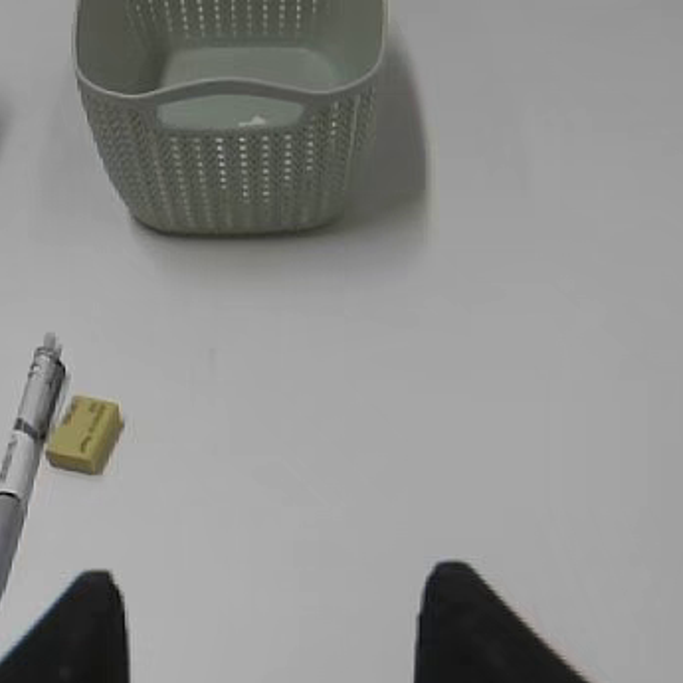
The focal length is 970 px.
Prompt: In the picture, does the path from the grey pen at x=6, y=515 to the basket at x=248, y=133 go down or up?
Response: up

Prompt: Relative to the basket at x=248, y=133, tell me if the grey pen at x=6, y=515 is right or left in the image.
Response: left

